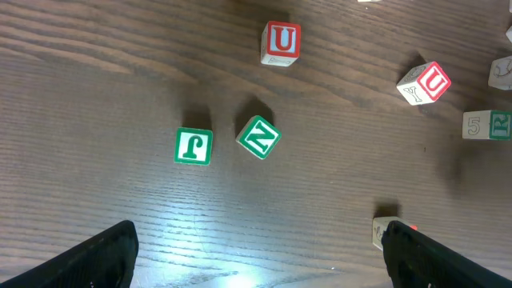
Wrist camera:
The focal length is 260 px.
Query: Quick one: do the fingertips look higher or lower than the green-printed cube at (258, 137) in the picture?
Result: lower
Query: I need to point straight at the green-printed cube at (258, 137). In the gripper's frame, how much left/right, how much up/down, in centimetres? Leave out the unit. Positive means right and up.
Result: 0.1, -2.3
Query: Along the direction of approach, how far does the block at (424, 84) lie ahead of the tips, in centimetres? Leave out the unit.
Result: 18.4
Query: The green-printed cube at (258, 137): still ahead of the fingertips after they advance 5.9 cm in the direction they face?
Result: yes
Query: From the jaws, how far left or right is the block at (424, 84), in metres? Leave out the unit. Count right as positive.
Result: 0.165
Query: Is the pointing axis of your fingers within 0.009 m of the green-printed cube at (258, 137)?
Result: no
